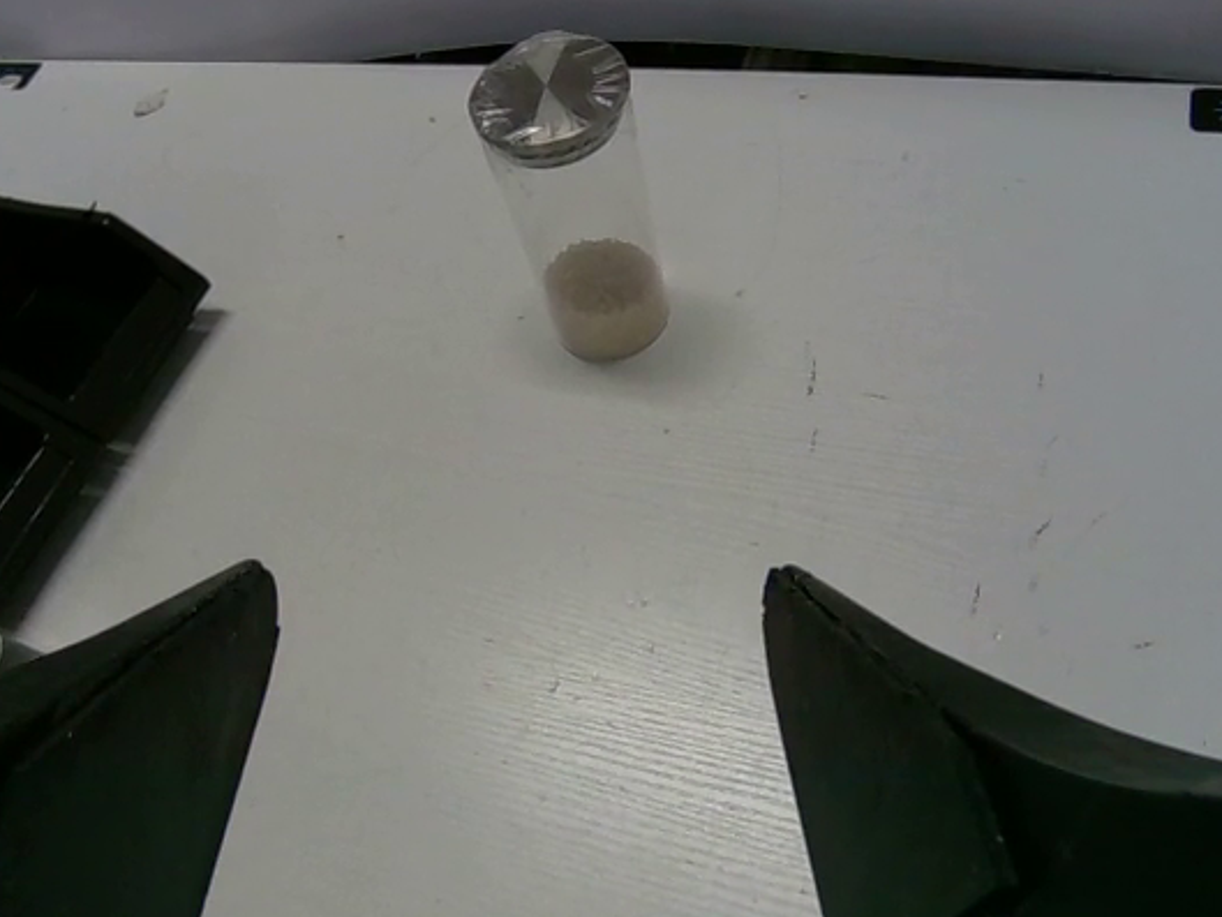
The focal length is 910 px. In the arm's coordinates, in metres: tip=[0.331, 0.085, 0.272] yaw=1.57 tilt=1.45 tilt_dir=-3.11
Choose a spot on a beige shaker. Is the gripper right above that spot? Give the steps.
Beige shaker: pixel (571, 192)
Spot straight below the gripper: (688, 854)
Offset right in the image ≈ -0.020 m
Offset up in the image ≈ 0.247 m
Image right, in the arm's axes = (cos(yaw), sin(yaw)) = (cos(1.57), sin(1.57)) = (0.001, 1.000)
Image up, in the arm's axes = (-sin(yaw), cos(yaw)) = (-1.000, 0.001)
Move = offset right · image right + offset up · image up = -0.020 · (0.001, 1.000) + 0.247 · (-1.000, 0.001) = (-0.247, -0.020) m
Target = tip + move = (0.331, 0.085) + (-0.247, -0.020) = (0.084, 0.065) m
Distance to move = √((-0.247)² + (-0.020)²) = 0.248 m
Lined up (within 0.02 m)? 0.248 ≥ 0.02, so no
